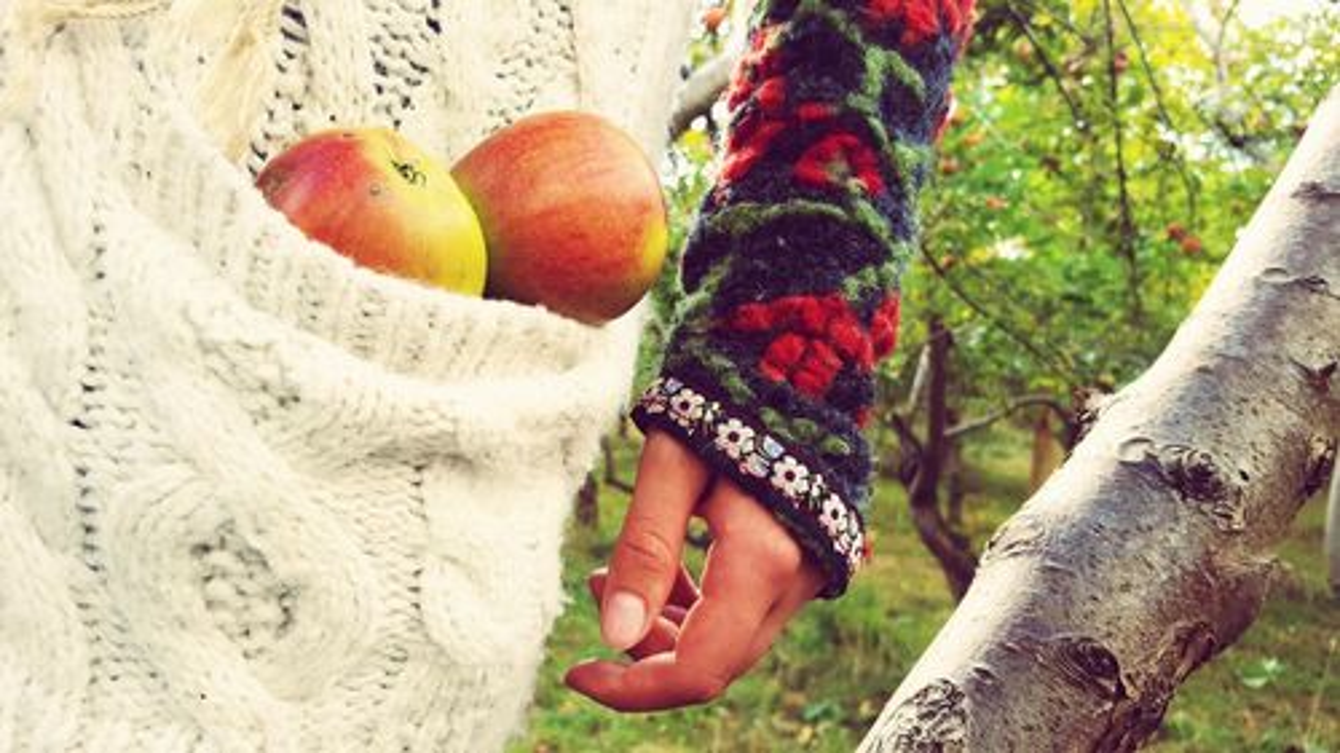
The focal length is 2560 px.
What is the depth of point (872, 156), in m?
0.970
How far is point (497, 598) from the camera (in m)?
0.823
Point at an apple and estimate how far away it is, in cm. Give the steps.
Position in the image: (381, 207)
Edges: (280, 154), (486, 261)
Apparent size = √((486 − 280)² + (261 − 154)²) = 232 px
Physical size ≈ 7.6 cm
Depth = focal length × physical size / apparent size = 2560 × 7.6 / 232 = 83.9 cm
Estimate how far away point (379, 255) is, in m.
0.841
